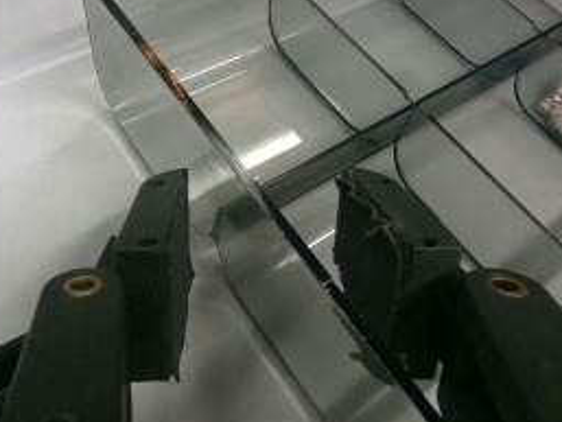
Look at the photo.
**Question:** I'd like the distance from the camera to the spot at (82,154).
**Answer:** 12.5 cm

**Question:** please estimate depth for the spot at (289,261)
**Answer:** 7.6 cm

**Question:** how far away is the spot at (40,165) from the camera in this shot
**Answer:** 12.0 cm

**Question:** Say which is nearer to the lens: the spot at (490,22) or the spot at (418,361).
**Answer:** the spot at (418,361)

**Question:** Depth comparison between the spot at (217,381) and the spot at (475,416): which is farther?
**Answer:** the spot at (217,381)

